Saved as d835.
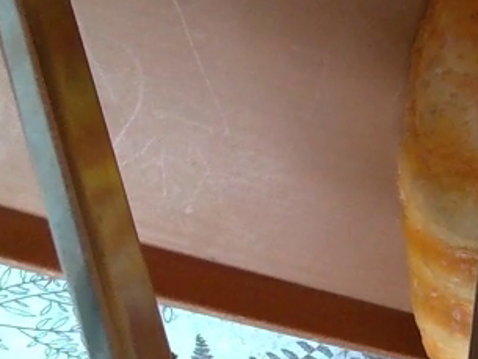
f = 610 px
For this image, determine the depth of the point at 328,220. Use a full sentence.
From the lens, the point at 328,220 is about 16.5 cm away.
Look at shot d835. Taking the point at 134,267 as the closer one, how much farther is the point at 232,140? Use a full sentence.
The front-to-back separation from the point at 134,267 back to the point at 232,140 is 7.8 cm.
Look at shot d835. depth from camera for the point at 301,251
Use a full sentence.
Measured from the camera, the point at 301,251 is 17.0 cm away.
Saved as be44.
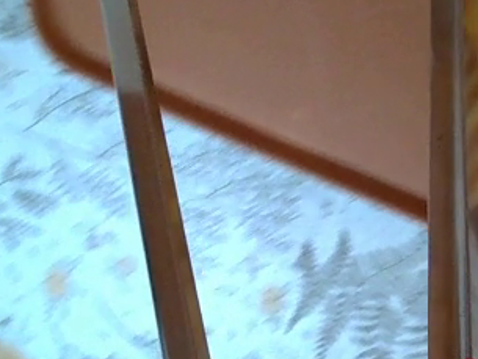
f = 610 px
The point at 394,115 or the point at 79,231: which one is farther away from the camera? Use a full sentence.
Of the point at 394,115 and the point at 79,231, the one sitting further away is the point at 79,231.
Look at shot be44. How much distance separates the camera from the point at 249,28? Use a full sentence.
The distance between the lens and the point at 249,28 is 27.9 cm.
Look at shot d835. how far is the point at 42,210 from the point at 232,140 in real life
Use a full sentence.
The vector from the point at 232,140 to the point at 42,210 has a length of 5.4 cm.
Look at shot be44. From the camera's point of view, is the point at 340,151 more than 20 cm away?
yep
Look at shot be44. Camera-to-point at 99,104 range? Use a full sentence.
The point at 99,104 sits 30.9 cm from the camera.
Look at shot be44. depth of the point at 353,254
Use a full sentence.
The depth at the point at 353,254 is 29.0 cm.
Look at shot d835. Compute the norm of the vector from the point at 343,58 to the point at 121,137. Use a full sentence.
Between the point at 343,58 and the point at 121,137, the distance is 5.8 cm.
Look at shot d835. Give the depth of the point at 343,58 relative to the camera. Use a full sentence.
The distance between the camera and the point at 343,58 comes out to 14.4 cm.
